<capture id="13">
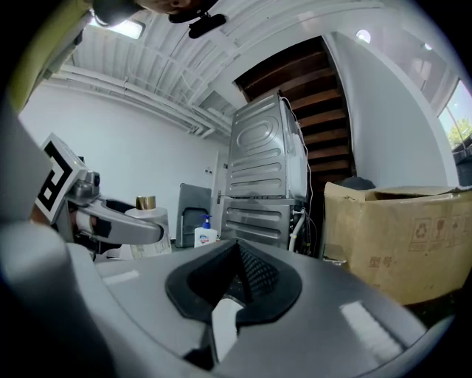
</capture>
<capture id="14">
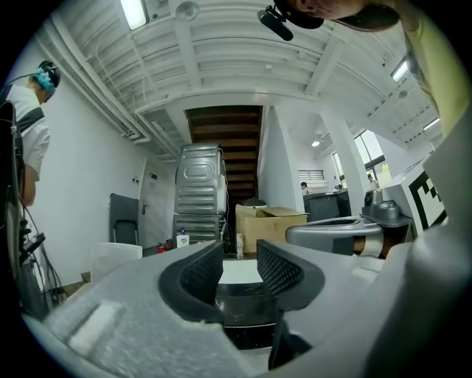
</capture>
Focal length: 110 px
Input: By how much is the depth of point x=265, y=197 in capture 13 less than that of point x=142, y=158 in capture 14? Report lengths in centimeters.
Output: 140 cm
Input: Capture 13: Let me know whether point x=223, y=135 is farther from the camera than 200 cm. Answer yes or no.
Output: yes
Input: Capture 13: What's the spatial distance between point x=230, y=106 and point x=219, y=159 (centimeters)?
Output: ~122 cm
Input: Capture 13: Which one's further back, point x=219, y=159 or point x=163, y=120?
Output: point x=219, y=159
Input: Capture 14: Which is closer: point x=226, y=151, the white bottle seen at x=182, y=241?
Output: the white bottle seen at x=182, y=241
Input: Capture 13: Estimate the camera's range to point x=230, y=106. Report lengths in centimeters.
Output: ~183 cm
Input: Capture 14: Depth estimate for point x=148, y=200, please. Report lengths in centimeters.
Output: ~221 cm
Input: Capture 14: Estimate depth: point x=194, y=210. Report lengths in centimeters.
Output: ~108 cm
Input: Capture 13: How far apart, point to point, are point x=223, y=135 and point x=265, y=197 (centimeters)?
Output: ~248 cm
